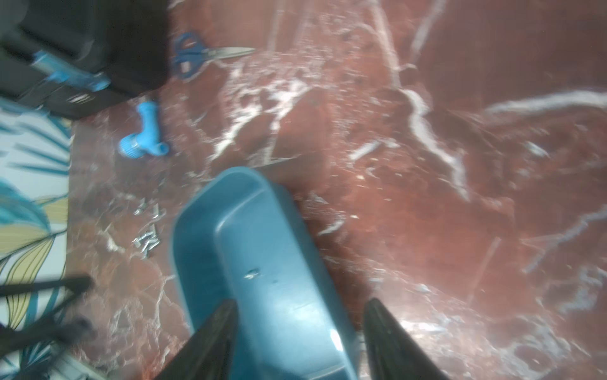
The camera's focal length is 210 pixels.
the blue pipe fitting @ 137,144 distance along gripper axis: 0.300 meters
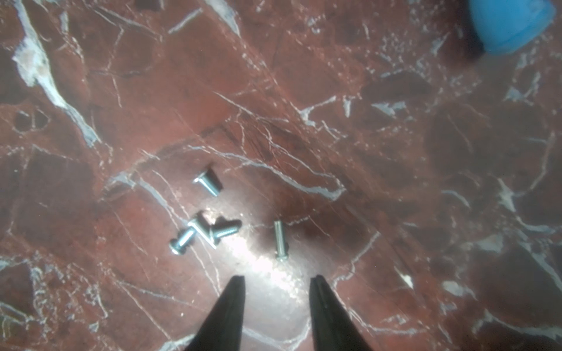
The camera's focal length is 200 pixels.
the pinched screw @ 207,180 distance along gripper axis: 0.037 meters
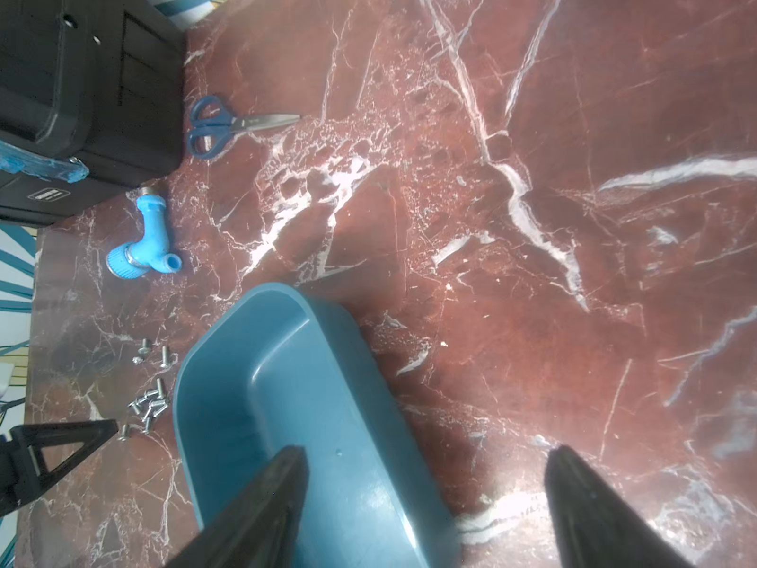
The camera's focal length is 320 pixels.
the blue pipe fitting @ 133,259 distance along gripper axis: 0.279 meters
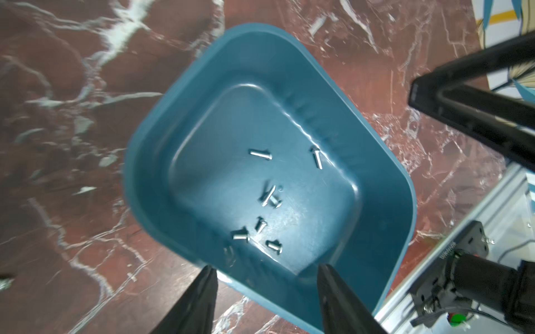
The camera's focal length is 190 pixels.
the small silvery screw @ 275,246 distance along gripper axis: 0.083 meters
